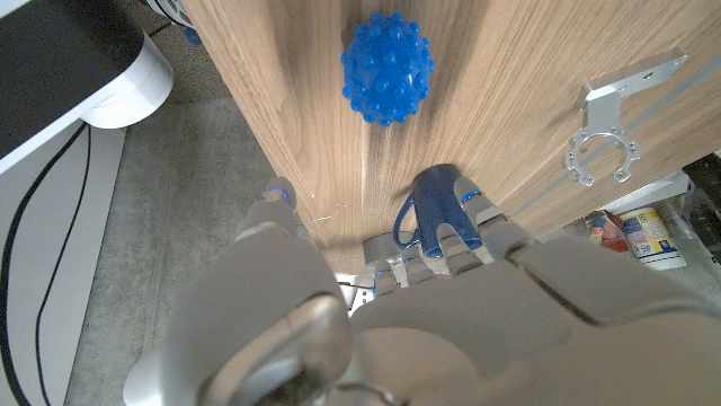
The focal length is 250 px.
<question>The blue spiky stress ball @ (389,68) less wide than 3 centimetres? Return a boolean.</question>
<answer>False</answer>
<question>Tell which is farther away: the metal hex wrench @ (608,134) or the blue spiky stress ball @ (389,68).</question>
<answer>metal hex wrench</answer>
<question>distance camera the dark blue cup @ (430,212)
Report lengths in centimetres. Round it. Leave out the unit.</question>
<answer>32</answer>
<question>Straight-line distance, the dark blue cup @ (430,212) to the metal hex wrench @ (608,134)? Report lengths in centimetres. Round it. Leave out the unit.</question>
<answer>19</answer>
